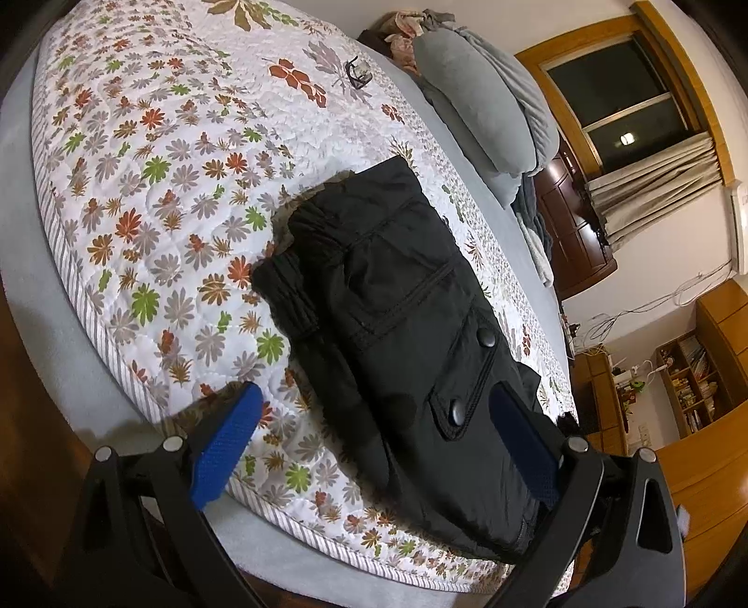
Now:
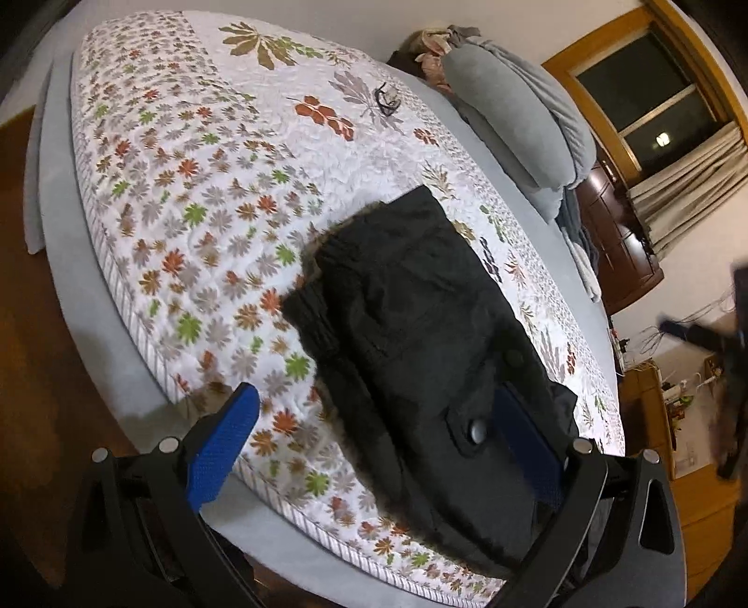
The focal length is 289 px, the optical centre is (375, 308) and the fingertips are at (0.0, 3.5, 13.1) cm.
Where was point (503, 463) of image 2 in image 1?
[483, 444]
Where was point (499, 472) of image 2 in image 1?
[479, 453]
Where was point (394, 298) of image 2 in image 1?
[377, 272]
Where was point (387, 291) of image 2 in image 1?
[370, 264]
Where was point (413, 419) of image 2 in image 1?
[400, 402]
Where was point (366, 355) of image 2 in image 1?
[350, 334]
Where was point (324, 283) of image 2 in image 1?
[298, 252]
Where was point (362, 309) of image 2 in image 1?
[344, 283]
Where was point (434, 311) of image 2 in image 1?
[416, 287]
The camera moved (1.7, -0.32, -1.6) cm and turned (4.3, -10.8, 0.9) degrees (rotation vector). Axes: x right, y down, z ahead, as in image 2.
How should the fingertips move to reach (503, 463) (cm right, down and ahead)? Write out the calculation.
Same point in image 1: (483, 444)
Lens distortion: too large to triangulate
Depth: about 17.0 cm
Right of the camera: about 9.2 cm
Down from the camera: about 11.2 cm
Offset = (right, down, depth) - fingertips = (9.2, 11.2, 17.0) - (0.0, 3.5, 13.1) = (9.2, 7.7, 3.9) cm
Would the fingertips close on that exact spot? no
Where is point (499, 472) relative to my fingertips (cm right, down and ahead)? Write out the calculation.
Same point in image 1: (479, 453)
Lens distortion: too large to triangulate
Depth: about 16.5 cm
Right of the camera: about 8.7 cm
Down from the camera: about 11.5 cm
Offset = (right, down, depth) - fingertips = (8.7, 11.5, 16.5) - (0.0, 3.5, 13.1) = (8.7, 8.0, 3.4) cm
Would the fingertips close on that exact spot? no
